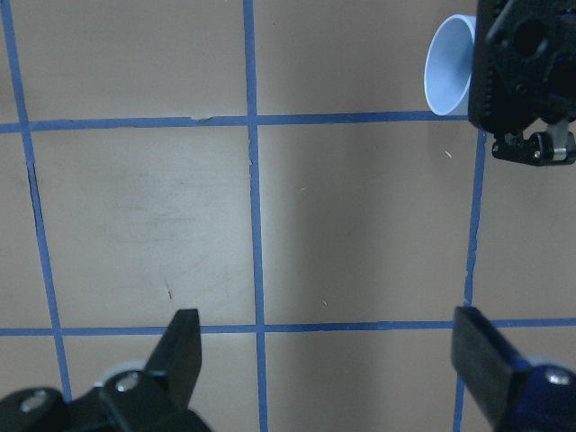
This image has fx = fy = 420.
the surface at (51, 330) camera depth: 49 cm
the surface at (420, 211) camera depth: 46 cm
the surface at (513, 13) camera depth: 21 cm
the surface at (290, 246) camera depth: 47 cm
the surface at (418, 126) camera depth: 43 cm
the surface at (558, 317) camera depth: 49 cm
